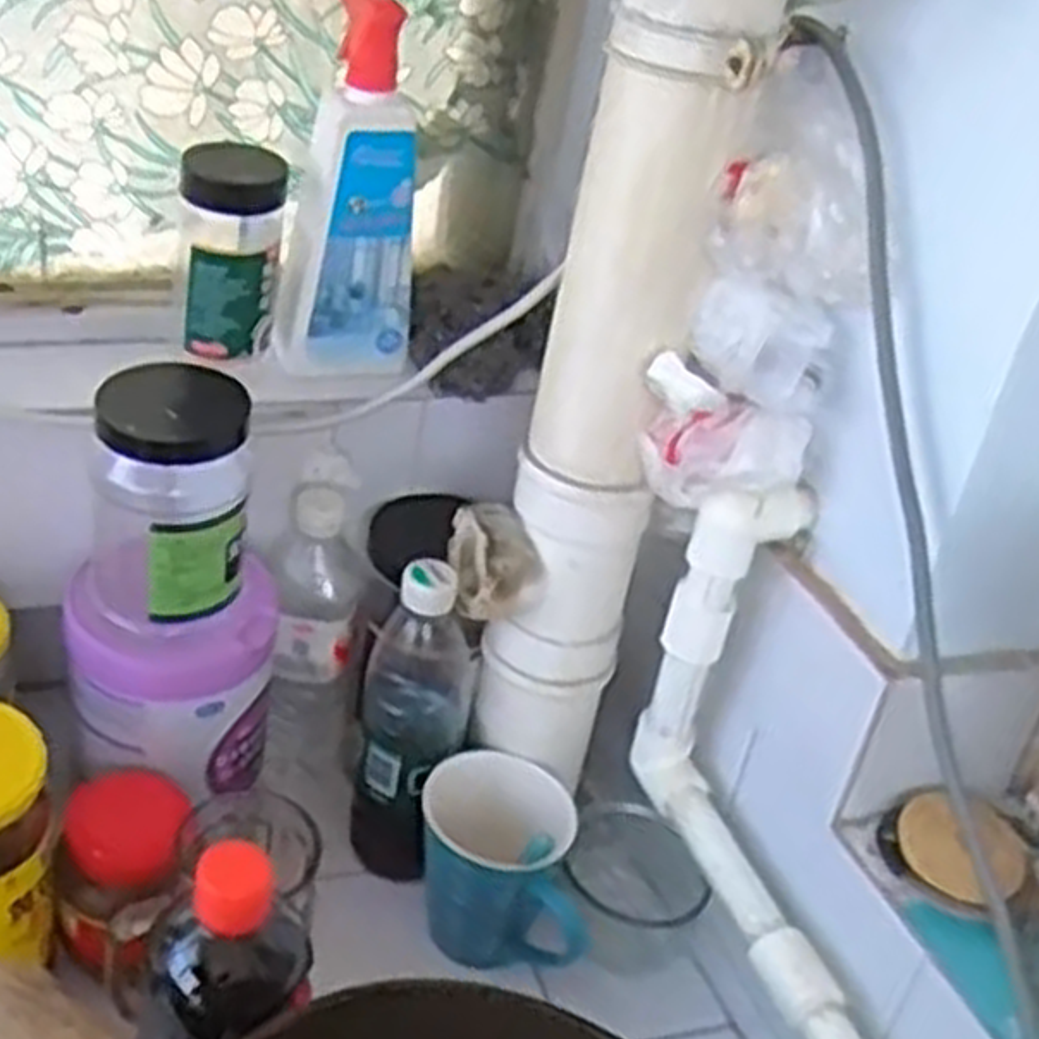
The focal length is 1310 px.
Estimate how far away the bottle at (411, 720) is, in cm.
81.1
